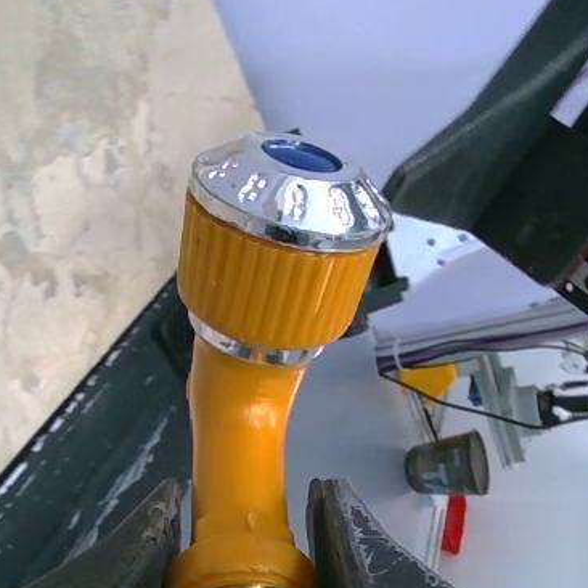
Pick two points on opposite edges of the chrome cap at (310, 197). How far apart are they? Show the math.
Actual span ≈ 3.7 cm
Endpoints: (195, 159), (390, 224)
Span in pixels = √((390 − 195)² + (224 − 159)²) = 206 px
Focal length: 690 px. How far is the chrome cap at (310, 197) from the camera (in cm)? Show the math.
Distance from the camera = focal length × actual span / span in pixels = 690 × 3.7 / 206 = 12.4 cm
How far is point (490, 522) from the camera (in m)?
3.259
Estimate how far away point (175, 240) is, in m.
0.548
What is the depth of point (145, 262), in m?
0.506
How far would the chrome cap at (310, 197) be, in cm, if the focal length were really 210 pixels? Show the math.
Distance from the camera = focal length × actual span / span in pixels = 210 × 3.7 / 206 = 3.8 cm
